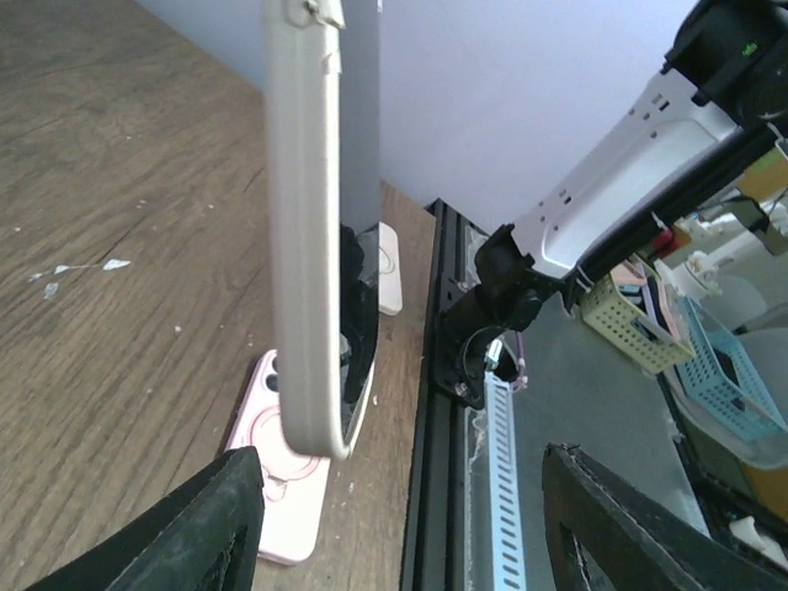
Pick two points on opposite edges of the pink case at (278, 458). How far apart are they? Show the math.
Physical size ≈ 13.6 cm
Endpoints: (253, 372), (308, 555)
Apparent size = sqrt((308 - 253)^2 + (555 - 372)^2) = 191 px
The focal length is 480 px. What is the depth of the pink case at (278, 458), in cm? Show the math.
Distance from the camera = focal length * physical size / apparent size = 480 * 13.6 / 191 = 34.2 cm
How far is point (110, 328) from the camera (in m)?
0.336
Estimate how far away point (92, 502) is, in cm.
26.8
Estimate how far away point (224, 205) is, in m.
0.487
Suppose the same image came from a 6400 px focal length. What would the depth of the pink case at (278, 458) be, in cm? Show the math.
Distance from the camera = focal length * physical size / apparent size = 6400 * 13.6 / 191 = 455.7 cm
